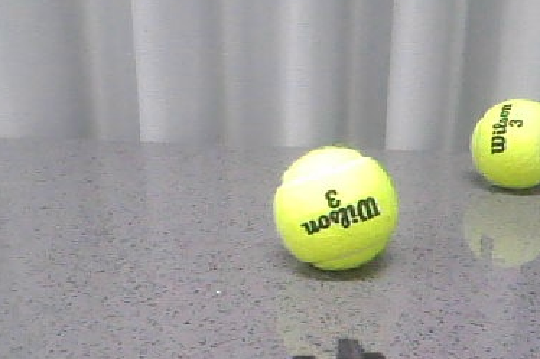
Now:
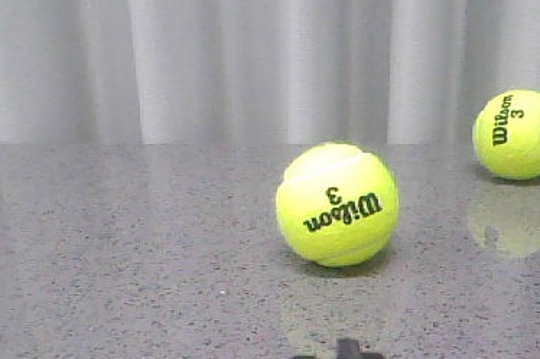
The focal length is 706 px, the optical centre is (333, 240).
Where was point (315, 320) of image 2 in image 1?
[311, 323]
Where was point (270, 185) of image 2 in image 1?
[268, 186]
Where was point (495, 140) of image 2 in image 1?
[494, 149]
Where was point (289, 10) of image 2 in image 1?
[291, 13]
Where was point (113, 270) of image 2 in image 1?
[109, 267]
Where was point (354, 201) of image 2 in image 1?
[353, 204]
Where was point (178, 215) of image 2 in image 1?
[175, 214]
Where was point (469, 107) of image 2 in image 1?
[468, 114]
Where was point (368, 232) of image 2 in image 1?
[366, 236]
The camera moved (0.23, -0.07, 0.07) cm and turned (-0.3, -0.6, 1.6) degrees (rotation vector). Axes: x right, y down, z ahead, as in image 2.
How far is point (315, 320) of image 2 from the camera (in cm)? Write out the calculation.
In image 1: (311, 323)
Lens distortion: small
Corrected for the turn = (311, 323) rotated by (0.3, 0.6, -1.6) degrees = (321, 320)
Shift in x = 321 − 315 = 6 px, too small to triangulate
Depth by eye ≈ 33.8 cm
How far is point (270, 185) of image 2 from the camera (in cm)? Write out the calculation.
In image 1: (268, 186)
Lens distortion: small
Corrected for the turn = (268, 186) rotated by (0.3, 0.6, -1.6) degrees = (274, 184)
Shift in x = 274 − 270 = 4 px, too small to triangulate
Depth by eye ≈ 54.3 cm
